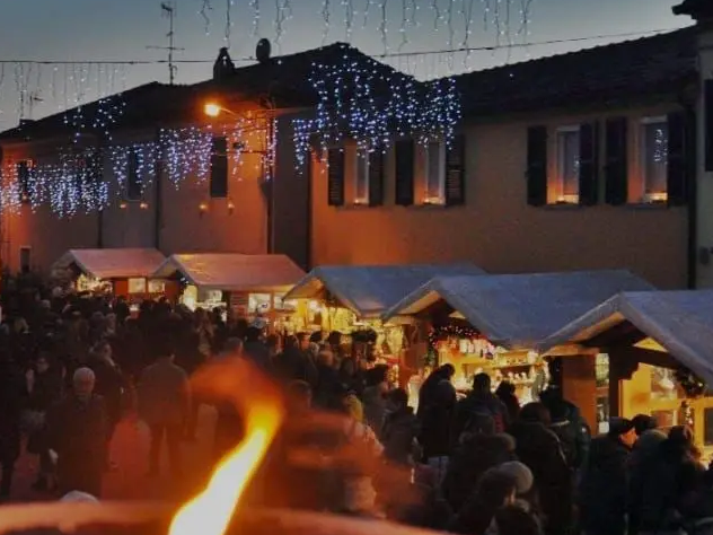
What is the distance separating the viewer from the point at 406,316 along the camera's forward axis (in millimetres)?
15437

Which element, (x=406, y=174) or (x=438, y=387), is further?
(x=406, y=174)

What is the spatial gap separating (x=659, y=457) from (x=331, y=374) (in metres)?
5.07

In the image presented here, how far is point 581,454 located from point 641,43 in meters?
12.9

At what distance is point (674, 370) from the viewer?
1159cm

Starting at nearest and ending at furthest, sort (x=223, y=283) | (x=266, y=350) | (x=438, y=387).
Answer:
(x=438, y=387) → (x=266, y=350) → (x=223, y=283)

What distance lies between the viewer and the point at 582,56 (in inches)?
862

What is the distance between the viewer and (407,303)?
14971 millimetres

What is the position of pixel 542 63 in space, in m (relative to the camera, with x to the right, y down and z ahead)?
(3.58, -3.92, 22.53)

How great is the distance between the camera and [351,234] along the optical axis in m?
24.4

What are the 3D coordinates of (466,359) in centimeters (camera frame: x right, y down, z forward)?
(148, 123, 1562)

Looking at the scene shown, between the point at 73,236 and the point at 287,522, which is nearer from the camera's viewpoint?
the point at 287,522

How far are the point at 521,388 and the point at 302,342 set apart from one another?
363 centimetres

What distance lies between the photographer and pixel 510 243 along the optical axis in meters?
19.7

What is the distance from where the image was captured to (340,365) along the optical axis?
1411 centimetres

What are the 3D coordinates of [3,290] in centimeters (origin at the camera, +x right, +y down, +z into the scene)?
(-1006, 66, 3308)

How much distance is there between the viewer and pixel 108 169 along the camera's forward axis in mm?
36502

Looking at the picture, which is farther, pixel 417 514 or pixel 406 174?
pixel 406 174

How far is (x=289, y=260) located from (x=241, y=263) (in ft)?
4.21

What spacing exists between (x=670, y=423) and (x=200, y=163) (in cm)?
2112

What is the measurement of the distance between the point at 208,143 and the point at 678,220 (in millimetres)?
17343

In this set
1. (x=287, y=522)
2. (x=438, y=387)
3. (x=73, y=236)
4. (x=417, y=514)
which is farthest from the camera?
(x=73, y=236)

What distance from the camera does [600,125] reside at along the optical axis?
17497 mm
